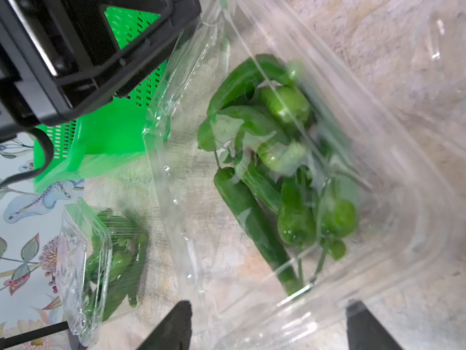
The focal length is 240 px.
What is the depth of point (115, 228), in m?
0.308
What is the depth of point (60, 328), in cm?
48.4
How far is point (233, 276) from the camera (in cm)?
20.9
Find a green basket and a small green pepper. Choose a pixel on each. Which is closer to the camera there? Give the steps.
Green basket: at (95, 142), depth ≈ 25.7 cm
Small green pepper: at (244, 87), depth ≈ 15.2 cm
Depths: 15.2 < 25.7
Closer to the camera: small green pepper
